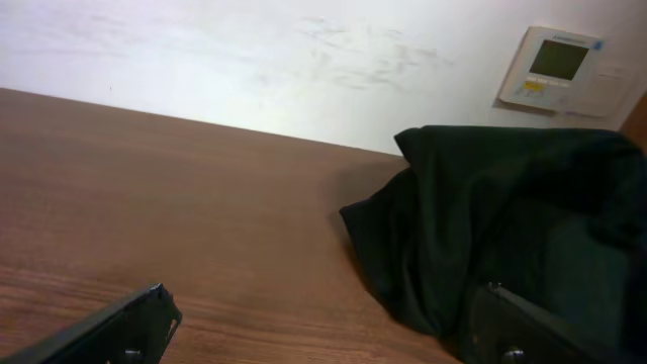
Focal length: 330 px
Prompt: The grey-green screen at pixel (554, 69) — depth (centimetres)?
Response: It's about 54.4cm away.

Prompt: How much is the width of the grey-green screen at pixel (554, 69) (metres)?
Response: Around 0.052m across.

